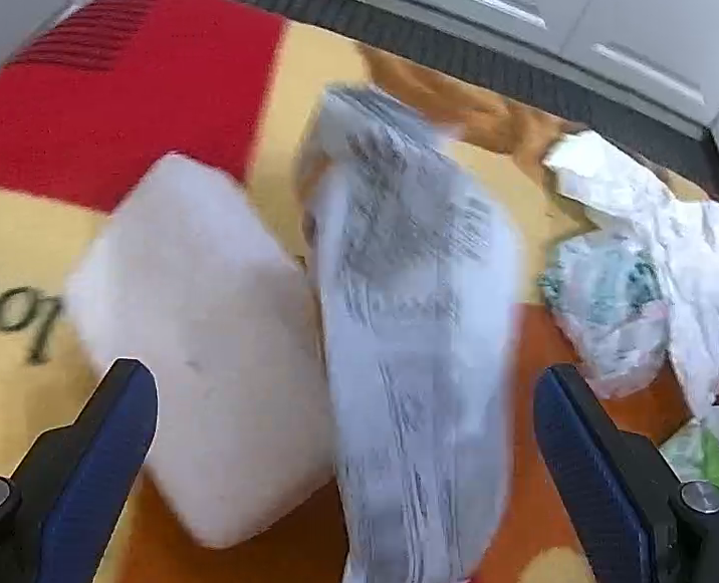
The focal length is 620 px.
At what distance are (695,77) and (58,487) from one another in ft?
5.297

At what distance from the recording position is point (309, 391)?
0.145 meters

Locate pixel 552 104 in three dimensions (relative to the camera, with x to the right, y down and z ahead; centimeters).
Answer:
(44.5, -41.8, 131.8)

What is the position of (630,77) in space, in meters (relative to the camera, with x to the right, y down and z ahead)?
(0.672, -0.509, 1.351)

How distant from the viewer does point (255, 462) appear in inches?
5.67

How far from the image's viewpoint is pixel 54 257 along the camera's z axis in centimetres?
18.8

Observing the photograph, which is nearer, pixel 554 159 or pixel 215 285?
pixel 215 285

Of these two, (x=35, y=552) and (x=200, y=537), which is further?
(x=200, y=537)

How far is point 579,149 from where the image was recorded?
0.284 metres

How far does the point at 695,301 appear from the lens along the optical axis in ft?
0.705

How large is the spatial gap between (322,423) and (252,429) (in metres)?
0.017

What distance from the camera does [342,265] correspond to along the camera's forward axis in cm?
12.1

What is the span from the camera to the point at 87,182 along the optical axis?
0.209 metres

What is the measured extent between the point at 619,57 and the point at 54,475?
152.6cm

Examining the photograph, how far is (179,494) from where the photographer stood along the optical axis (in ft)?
0.478

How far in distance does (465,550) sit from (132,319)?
101mm

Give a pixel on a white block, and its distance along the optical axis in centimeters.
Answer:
[204,349], 15.1 centimeters

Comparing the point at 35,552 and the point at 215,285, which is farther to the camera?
the point at 215,285
